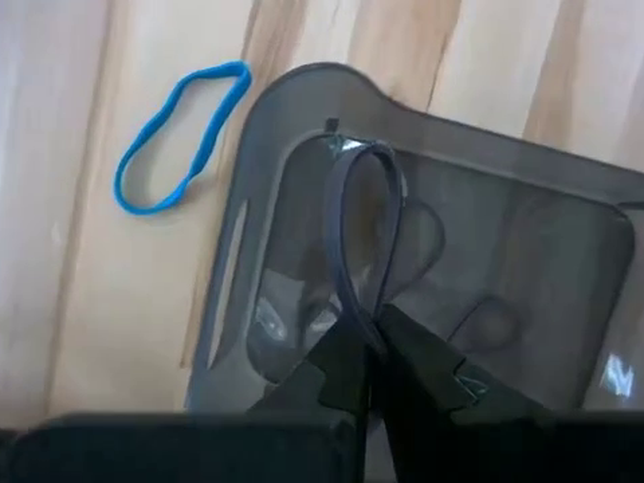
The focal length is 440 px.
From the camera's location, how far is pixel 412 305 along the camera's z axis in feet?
0.684

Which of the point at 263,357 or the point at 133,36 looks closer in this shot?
the point at 133,36

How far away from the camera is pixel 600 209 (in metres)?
0.208

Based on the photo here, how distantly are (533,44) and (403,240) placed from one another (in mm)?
106

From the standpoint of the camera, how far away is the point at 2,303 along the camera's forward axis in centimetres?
19.4

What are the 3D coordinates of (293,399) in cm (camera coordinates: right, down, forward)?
(-0.4, 2.2, 6.1)

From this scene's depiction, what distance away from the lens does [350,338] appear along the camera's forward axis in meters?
0.084

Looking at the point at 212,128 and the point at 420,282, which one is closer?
the point at 212,128

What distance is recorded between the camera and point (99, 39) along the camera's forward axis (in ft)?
0.588

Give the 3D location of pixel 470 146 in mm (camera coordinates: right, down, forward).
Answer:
(68, -43, 198)

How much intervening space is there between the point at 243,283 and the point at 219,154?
59 mm

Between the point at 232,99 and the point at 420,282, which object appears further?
the point at 420,282

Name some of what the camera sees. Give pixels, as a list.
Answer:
- thin grey rubber band (362, 220)
- blue rubber band (179, 137)

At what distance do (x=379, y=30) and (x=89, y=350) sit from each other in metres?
0.193

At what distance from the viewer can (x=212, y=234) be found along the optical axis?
196mm

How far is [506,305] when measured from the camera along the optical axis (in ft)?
0.696

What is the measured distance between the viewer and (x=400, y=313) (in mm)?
99
